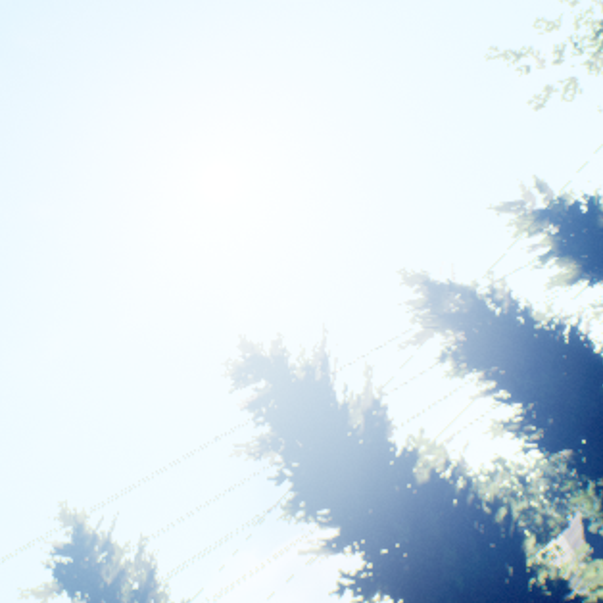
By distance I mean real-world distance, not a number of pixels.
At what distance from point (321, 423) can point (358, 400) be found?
1.24m

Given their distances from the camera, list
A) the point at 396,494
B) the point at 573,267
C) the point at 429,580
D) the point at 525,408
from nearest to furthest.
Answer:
the point at 429,580 < the point at 396,494 < the point at 525,408 < the point at 573,267

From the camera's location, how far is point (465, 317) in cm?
1726

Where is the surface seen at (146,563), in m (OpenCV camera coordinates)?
(-3.00, 4.89, 11.49)

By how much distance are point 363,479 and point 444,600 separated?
95.6 inches

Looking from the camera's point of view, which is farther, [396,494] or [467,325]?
[467,325]

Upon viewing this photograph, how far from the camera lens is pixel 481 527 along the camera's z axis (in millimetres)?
12569

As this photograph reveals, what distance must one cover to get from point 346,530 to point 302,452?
69.6 inches

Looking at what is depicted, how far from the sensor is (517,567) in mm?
12097

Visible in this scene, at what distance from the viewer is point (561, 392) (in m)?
15.5

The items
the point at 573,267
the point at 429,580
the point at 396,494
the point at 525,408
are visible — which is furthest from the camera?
the point at 573,267

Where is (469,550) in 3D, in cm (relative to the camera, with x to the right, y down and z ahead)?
(267, 420, 1160)

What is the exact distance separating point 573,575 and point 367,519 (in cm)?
342

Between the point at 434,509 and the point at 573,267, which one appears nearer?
the point at 434,509

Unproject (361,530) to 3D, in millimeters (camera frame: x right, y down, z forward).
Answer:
(1007, 4495, 12970)

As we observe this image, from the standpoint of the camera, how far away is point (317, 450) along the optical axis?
12382 mm

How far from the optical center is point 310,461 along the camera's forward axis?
42.4 ft

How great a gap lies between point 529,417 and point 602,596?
494 cm

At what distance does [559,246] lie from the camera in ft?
66.0

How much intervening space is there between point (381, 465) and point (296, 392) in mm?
2207

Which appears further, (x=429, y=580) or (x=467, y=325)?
(x=467, y=325)

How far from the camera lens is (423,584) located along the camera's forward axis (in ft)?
39.3

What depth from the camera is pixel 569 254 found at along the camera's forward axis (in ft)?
66.9
